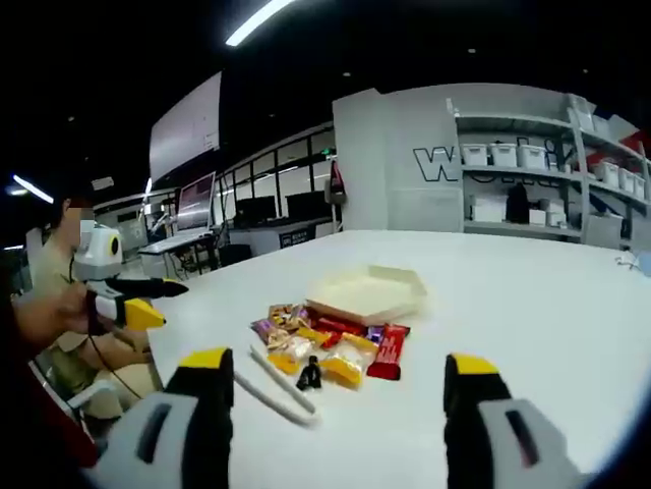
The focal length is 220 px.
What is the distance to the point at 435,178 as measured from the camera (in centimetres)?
234.1

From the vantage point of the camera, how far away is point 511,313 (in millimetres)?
258

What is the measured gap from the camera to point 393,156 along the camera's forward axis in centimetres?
252.0

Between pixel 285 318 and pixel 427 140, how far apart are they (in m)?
2.783

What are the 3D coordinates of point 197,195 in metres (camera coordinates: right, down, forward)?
(-0.607, -0.266, 0.759)

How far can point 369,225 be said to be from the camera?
277.0 centimetres

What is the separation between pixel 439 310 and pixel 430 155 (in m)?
2.606

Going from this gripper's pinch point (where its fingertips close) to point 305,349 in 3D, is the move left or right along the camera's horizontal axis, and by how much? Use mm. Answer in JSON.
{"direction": "left", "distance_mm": 49}

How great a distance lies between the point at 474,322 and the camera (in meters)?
0.264

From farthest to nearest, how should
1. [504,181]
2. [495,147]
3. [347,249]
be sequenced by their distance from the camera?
[504,181] > [495,147] > [347,249]

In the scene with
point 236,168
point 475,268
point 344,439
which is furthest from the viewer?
point 236,168

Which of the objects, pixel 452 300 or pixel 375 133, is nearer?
pixel 452 300

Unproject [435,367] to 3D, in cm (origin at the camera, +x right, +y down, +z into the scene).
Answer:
(11.1, 12.5, 19.8)

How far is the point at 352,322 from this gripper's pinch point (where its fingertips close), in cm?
16.4

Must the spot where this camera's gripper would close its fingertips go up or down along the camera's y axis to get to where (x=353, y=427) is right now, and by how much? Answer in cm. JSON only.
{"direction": "down", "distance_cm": 9.2}

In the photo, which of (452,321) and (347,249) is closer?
(452,321)

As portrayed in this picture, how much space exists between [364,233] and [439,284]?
0.792m

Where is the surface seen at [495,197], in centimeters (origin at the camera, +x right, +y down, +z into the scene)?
(172.7, -64.0, 177.8)

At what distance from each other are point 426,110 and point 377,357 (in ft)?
9.770

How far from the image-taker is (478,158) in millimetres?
1607

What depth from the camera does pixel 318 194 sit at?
3.379 m

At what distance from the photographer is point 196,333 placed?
0.945 feet

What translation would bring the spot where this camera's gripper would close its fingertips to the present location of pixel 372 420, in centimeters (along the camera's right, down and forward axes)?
(2.0, 8.9, 1.7)

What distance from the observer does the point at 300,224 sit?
253.6 centimetres

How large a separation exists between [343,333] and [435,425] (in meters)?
0.164

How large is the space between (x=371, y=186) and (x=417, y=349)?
103.04 inches

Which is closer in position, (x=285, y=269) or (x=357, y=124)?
(x=285, y=269)
